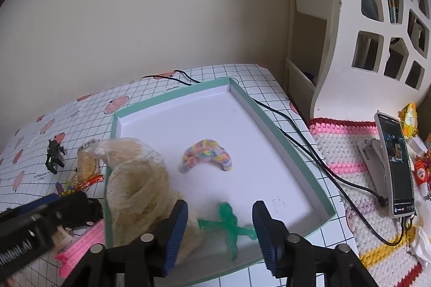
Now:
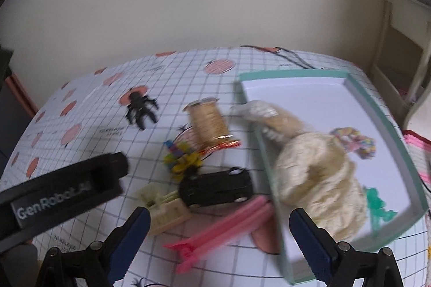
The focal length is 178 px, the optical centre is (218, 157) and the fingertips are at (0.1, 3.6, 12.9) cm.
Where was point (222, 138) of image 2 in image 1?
[89, 175]
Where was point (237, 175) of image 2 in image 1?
[89, 205]
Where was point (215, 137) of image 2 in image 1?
[86, 175]
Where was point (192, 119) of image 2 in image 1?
[79, 161]
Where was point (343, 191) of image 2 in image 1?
[150, 212]
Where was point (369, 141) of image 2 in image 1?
[220, 150]
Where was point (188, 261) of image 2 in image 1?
[64, 267]
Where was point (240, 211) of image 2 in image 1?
[89, 233]
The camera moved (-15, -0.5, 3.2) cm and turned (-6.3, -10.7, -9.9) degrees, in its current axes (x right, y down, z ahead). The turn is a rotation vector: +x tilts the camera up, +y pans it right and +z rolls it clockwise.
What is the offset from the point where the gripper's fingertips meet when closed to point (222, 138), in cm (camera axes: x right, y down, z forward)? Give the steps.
In image 1: (89, 175)
Lens distortion: too large to triangulate
Estimated depth ≈ 20.7 cm
Right of the camera = (x − centre x) × depth ÷ focal length = (222 − 218) × 20.7 ÷ 178 = 0.5 cm
Down from the camera = (y − centre y) × depth ÷ focal length = (138 − 157) × 20.7 ÷ 178 = -2.2 cm
From the fingertips = (right, down, depth) − fingertips = (0.5, -2.2, 20.7) − (0.1, 3.6, 12.9) = (0.4, -5.8, 7.8) cm
Between the fingers? no
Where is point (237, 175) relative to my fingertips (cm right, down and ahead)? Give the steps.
In image 1: (89, 205)
Lens distortion: too large to triangulate
Estimated depth ≈ 17.2 cm
Right of the camera = (x − centre x) × depth ÷ focal length = (237 − 218) × 17.2 ÷ 178 = 1.8 cm
Down from the camera = (y − centre y) × depth ÷ focal length = (175 − 157) × 17.2 ÷ 178 = 1.7 cm
From the fingertips = (right, down, depth) − fingertips = (1.8, 1.7, 17.2) − (0.1, 3.6, 12.9) = (1.7, -1.9, 4.3) cm
Between the fingers? no
